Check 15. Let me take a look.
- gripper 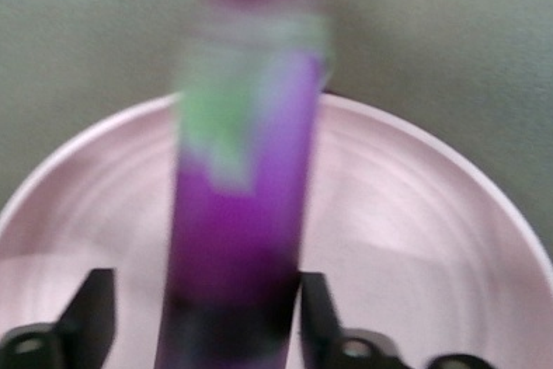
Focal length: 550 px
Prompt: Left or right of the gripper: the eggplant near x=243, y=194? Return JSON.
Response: {"result": "right"}

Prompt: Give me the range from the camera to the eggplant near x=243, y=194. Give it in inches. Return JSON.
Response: {"result_in": 5.2}

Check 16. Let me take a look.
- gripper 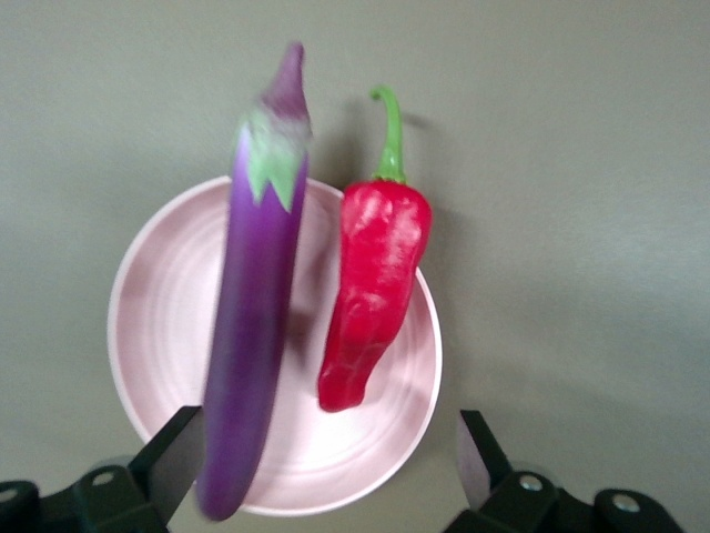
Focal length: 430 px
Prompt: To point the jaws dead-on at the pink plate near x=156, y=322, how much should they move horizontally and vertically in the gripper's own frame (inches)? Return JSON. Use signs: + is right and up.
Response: {"right_in": -4.6, "up_in": 0.8}

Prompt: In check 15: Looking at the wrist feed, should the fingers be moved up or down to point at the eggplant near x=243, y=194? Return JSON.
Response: {"result": "up"}

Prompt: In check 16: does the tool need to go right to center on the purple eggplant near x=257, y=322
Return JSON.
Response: {"result": false}

